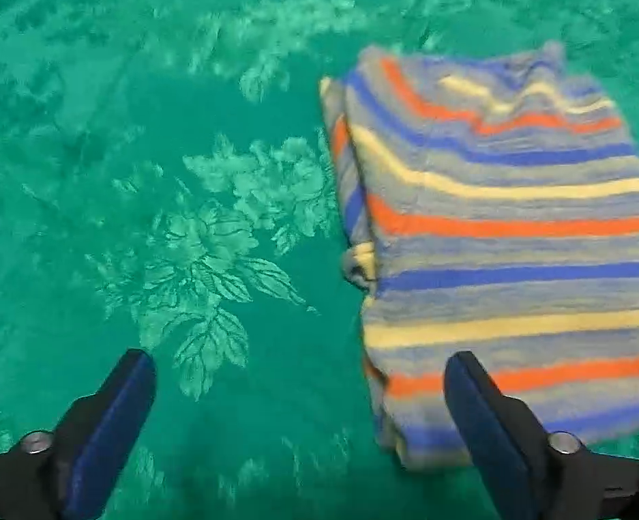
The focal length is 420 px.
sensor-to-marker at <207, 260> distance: Not found
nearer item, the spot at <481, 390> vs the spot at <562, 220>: The spot at <481, 390>
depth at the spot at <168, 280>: 18.4 cm
